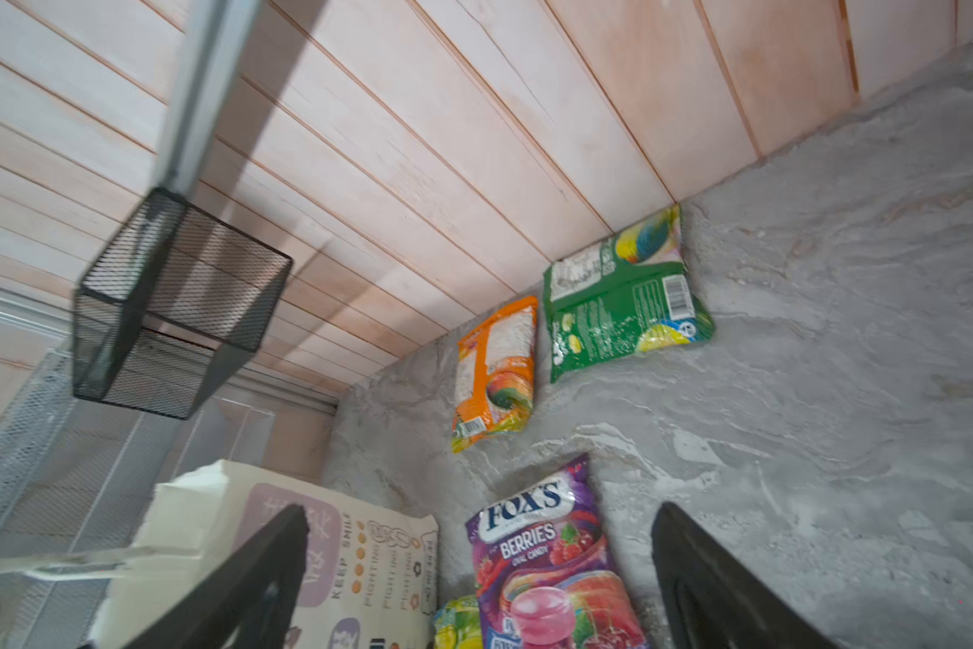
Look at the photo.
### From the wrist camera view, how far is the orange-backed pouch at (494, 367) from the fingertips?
33.6 centimeters

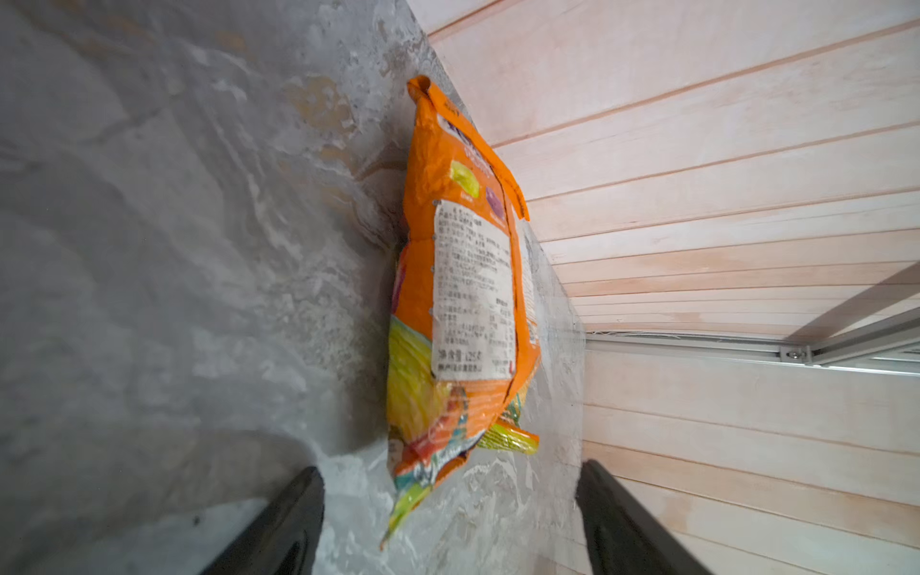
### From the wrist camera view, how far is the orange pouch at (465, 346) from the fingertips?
3.9 centimeters

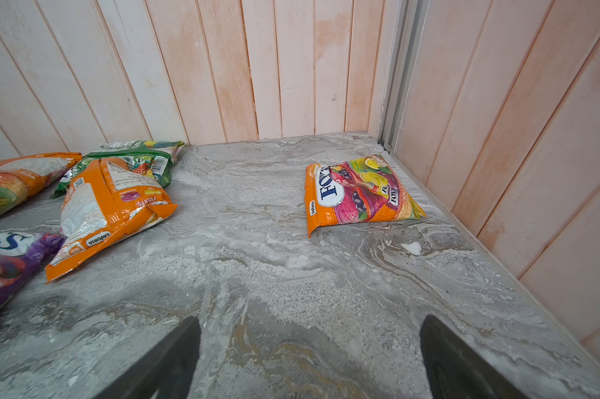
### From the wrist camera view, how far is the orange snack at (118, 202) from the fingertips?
28.7 centimeters

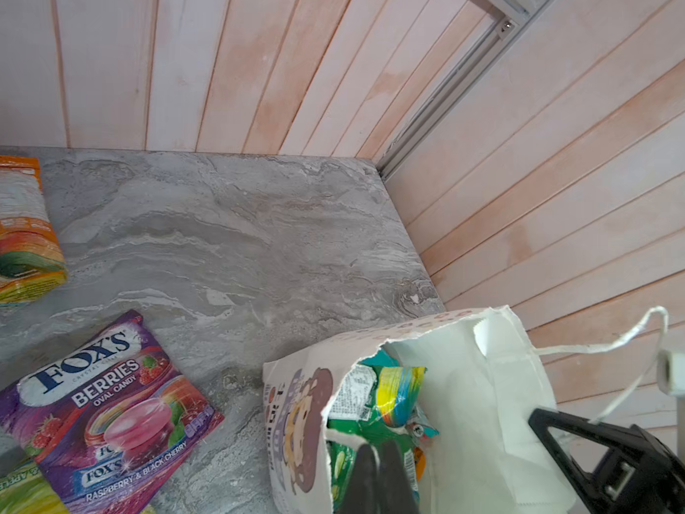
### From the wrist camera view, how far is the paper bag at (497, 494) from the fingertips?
27.0 centimeters

